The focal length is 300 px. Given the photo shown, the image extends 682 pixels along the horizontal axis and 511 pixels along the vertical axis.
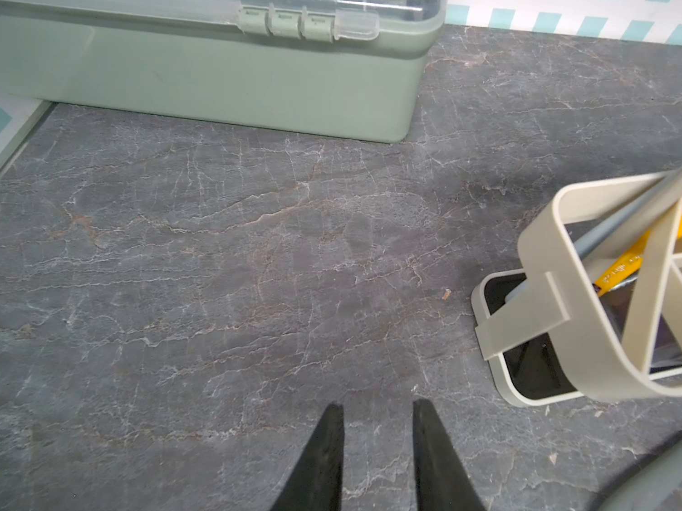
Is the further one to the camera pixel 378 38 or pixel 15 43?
pixel 15 43

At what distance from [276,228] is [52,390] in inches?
6.59

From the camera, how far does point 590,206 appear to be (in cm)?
12.7

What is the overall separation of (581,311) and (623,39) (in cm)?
49.0

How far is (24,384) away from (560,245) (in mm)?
317

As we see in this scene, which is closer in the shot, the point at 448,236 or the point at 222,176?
the point at 448,236

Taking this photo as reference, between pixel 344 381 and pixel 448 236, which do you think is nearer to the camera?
pixel 344 381

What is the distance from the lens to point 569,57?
1.056 feet

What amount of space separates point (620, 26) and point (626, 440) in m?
0.47

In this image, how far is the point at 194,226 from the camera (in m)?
0.26

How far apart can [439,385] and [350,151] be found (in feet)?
0.66

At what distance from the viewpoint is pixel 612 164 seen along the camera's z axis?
25.7 centimetres

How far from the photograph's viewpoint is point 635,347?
98 mm

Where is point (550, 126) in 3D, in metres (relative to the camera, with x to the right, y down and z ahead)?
(0.212, -0.122, 0.281)

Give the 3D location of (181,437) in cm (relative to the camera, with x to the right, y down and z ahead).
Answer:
(-9.4, 10.3, 19.9)

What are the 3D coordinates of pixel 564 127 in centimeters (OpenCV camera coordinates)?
(22.6, -12.2, 28.0)

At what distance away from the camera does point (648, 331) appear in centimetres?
9.5

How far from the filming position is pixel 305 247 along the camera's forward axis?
0.24 m

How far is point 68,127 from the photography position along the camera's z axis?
0.32 m

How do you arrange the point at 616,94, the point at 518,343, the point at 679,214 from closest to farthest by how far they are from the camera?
the point at 679,214 → the point at 518,343 → the point at 616,94

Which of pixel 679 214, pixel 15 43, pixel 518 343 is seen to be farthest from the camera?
pixel 15 43

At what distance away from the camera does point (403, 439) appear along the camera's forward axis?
0.610 ft

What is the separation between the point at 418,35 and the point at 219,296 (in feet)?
0.69
